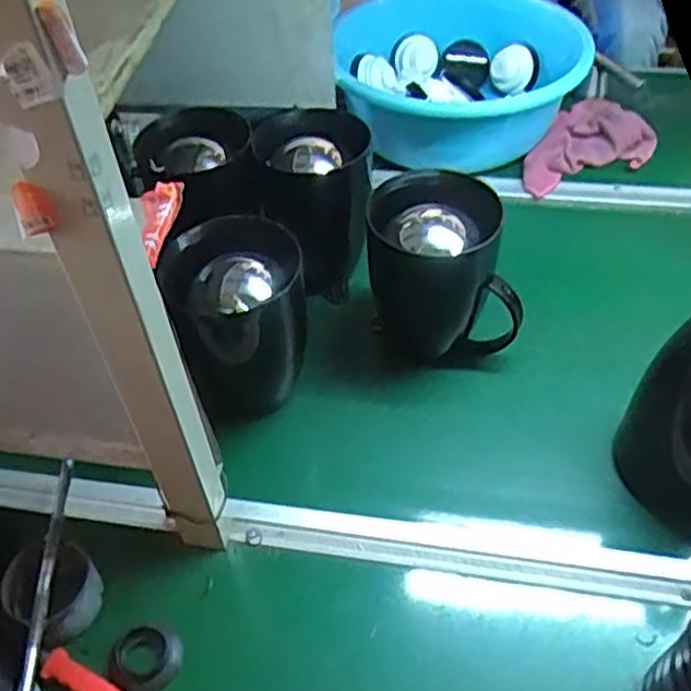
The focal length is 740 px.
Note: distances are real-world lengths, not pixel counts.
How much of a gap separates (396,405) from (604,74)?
0.516 m

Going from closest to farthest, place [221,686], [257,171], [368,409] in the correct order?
[221,686] → [257,171] → [368,409]

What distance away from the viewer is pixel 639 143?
86.8cm

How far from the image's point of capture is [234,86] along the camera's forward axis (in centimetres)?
80.3

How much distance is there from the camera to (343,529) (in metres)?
0.692

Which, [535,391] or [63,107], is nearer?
[63,107]

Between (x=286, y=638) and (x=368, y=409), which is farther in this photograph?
(x=368, y=409)

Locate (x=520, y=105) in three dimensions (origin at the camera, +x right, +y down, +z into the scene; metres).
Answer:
(0.193, -0.265, 0.816)

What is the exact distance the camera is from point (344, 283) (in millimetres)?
833

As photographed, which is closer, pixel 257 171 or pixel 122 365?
pixel 122 365

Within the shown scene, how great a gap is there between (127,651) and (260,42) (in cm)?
59.8

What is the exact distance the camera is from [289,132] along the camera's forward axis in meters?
0.693

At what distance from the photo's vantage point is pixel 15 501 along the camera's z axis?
704 mm

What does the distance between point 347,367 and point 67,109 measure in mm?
497

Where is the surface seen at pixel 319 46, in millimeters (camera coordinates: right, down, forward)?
(-29, -334, 824)

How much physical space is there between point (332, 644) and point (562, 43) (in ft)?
2.423

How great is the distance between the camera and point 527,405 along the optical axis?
0.739 metres

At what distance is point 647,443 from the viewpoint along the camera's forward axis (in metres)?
0.642

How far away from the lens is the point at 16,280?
46.5 centimetres

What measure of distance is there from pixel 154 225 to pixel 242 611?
0.368m

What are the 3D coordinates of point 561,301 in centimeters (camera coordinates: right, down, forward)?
(22.9, -4.6, 78.6)

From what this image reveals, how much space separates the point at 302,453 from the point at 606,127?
524mm

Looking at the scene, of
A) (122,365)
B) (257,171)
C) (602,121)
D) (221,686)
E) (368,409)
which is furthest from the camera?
(602,121)
